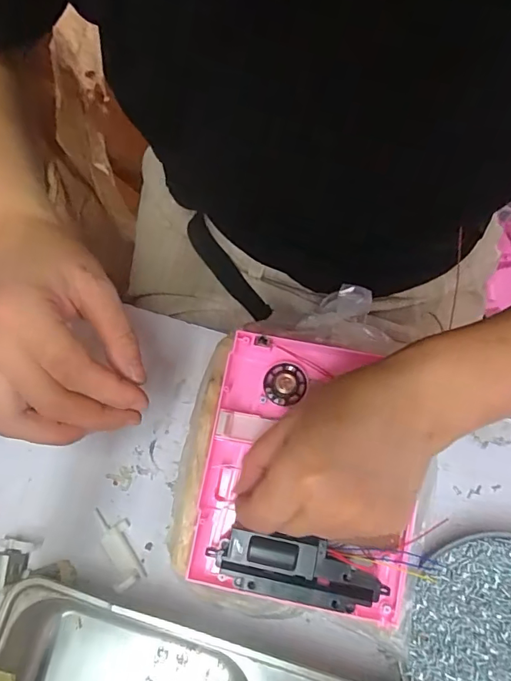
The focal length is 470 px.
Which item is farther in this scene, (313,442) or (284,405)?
(284,405)

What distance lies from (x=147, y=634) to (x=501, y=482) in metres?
0.27

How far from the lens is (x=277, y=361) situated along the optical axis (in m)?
0.32

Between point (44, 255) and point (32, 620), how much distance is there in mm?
238

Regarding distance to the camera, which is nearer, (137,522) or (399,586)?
(399,586)

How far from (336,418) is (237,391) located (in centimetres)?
9.9

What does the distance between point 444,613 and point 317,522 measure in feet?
0.47

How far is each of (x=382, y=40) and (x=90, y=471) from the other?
19.13 inches

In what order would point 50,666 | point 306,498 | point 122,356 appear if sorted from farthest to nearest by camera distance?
point 50,666 > point 122,356 > point 306,498

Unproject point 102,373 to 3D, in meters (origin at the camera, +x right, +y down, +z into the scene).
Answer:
(-0.080, 0.018, 0.243)

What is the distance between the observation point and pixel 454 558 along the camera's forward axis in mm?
298

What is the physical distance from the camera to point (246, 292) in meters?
0.44

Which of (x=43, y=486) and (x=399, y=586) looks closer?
(x=399, y=586)

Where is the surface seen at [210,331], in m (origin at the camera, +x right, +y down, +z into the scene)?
(-0.036, -0.005, 0.368)

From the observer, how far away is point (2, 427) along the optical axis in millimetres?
248

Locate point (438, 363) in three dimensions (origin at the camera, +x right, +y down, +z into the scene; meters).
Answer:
(0.093, 0.013, 0.244)

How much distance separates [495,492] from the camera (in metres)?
0.33

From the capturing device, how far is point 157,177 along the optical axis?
48.6cm

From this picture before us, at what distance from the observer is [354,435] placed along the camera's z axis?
0.22 meters

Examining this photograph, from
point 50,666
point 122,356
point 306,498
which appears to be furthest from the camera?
point 50,666

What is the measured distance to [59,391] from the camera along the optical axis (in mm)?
242

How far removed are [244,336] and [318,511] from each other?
0.13 meters

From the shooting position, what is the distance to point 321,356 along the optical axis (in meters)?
0.32
